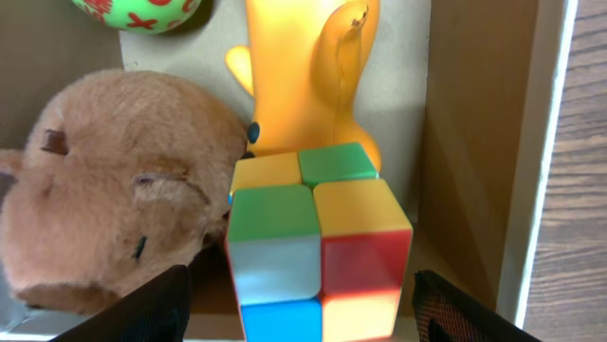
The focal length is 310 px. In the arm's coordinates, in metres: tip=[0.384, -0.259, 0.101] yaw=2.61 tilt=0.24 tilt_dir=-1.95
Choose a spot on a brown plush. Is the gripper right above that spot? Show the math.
Brown plush: at (115, 205)
Going straight down, the gripper lands at: (301, 281)
Gap right in the image ≈ -0.061 m
Gap up in the image ≈ 0.021 m
Image right, in the arm's axes = (cos(yaw), sin(yaw)) = (cos(2.61), sin(2.61)) = (-0.862, 0.507)
Image up, in the arm's axes = (-sin(yaw), cos(yaw)) = (-0.507, -0.862)
Move = gap right × image right + gap up × image up = -0.061 × (-0.862, 0.507) + 0.021 × (-0.507, -0.862) = (0.042, -0.049) m
Target = tip + move = (0.384, -0.259) + (0.042, -0.049) = (0.426, -0.308) m
Length of the move = √(0.042² + (-0.049)²) = 0.065 m
Lined up (within 0.02 m)? 0.065 ≥ 0.02, so no
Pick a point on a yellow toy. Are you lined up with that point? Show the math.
Yellow toy: at (298, 69)
Going straight down, the gripper lands at: (301, 281)
Gap right in the image ≈ -0.004 m
Gap up in the image ≈ 0.066 m
Image right, in the arm's axes = (cos(yaw), sin(yaw)) = (cos(2.61), sin(2.61)) = (-0.862, 0.507)
Image up, in the arm's axes = (-sin(yaw), cos(yaw)) = (-0.507, -0.862)
Move = gap right × image right + gap up × image up = -0.004 × (-0.862, 0.507) + 0.066 × (-0.507, -0.862) = (-0.030, -0.059) m
Target = tip + move = (0.384, -0.259) + (-0.030, -0.059) = (0.354, -0.318) m
Length of the move = √((-0.030)² + (-0.059)²) = 0.066 m
Lined up (within 0.02 m)? 0.066 ≥ 0.02, so no
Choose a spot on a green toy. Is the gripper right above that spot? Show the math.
Green toy: at (148, 17)
Going straight down, the gripper lands at: (301, 281)
Gap right in the image ≈ -0.072 m
Gap up in the image ≈ 0.090 m
Image right, in the arm's axes = (cos(yaw), sin(yaw)) = (cos(2.61), sin(2.61)) = (-0.862, 0.507)
Image up, in the arm's axes = (-sin(yaw), cos(yaw)) = (-0.507, -0.862)
Move = gap right × image right + gap up × image up = -0.072 × (-0.862, 0.507) + 0.090 × (-0.507, -0.862) = (0.016, -0.114) m
Target = tip + move = (0.384, -0.259) + (0.016, -0.114) = (0.400, -0.373) m
Length of the move = √(0.016² + (-0.114)²) = 0.115 m
Lined up (within 0.02 m)? 0.115 ≥ 0.02, so no
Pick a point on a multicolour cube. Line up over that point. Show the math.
Multicolour cube: at (321, 232)
Going straight down, the gripper lands at: (301, 281)
Gap right in the image ≈ 0.005 m
Gap up in the image ≈ 0.021 m
Image right, in the arm's axes = (cos(yaw), sin(yaw)) = (cos(2.61), sin(2.61)) = (-0.862, 0.507)
Image up, in the arm's axes = (-sin(yaw), cos(yaw)) = (-0.507, -0.862)
Move = gap right × image right + gap up × image up = 0.005 × (-0.862, 0.507) + 0.021 × (-0.507, -0.862) = (-0.015, -0.016) m
Target = tip + move = (0.384, -0.259) + (-0.015, -0.016) = (0.369, -0.275) m
Length of the move = √((-0.015)² + (-0.016)²) = 0.022 m
Lined up before the move (within 0.02 m)? 0.022 ≥ 0.02, so no
